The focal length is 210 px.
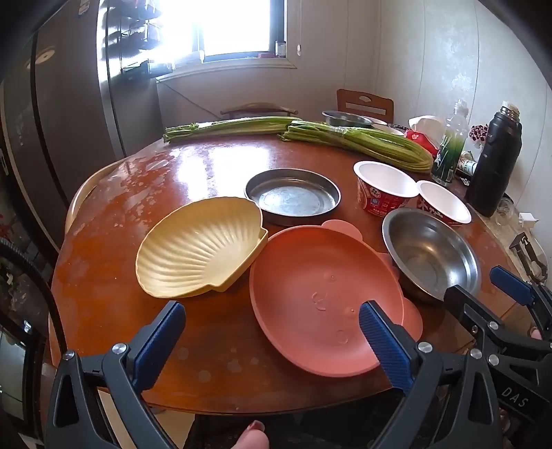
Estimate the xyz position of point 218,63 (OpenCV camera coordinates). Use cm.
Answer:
(-35.3, -112.3, 95.0)

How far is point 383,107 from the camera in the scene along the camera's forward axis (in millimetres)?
1050

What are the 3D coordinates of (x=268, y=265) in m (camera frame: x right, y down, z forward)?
(-0.005, 0.023, 0.200)

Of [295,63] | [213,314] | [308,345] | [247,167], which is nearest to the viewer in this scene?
[308,345]

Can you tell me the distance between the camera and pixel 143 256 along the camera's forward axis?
202 millimetres

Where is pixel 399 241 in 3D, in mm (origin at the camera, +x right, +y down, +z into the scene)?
(158, 0, 234)

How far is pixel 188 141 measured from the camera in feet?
1.772

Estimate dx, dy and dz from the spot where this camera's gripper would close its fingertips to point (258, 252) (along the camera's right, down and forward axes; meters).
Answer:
(-0.014, -0.025, 0.062)

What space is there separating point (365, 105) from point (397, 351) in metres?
1.454

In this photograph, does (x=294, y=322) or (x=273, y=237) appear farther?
(x=273, y=237)

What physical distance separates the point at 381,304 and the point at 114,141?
1035 mm

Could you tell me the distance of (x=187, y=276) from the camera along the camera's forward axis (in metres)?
0.202

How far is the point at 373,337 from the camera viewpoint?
90mm

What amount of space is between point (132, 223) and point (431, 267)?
43.1cm

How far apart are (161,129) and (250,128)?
98.6cm

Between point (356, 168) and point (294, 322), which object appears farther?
point (356, 168)

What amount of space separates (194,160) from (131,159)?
0.241m

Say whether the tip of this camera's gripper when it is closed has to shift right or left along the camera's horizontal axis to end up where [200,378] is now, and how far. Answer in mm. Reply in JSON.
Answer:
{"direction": "left", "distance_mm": 60}

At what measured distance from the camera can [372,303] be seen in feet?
0.333

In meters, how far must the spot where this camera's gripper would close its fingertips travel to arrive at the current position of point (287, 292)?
0.067

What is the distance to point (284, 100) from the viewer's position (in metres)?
1.196

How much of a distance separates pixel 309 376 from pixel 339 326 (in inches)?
2.04

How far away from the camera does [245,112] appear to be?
1197mm

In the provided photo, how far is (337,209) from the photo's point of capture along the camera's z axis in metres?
0.300

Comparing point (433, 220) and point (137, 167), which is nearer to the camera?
point (433, 220)

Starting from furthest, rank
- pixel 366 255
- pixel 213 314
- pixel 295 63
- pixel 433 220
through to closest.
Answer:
1. pixel 295 63
2. pixel 433 220
3. pixel 366 255
4. pixel 213 314

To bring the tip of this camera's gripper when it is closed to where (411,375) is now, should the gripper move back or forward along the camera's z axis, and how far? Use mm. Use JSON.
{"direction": "back", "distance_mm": 77}
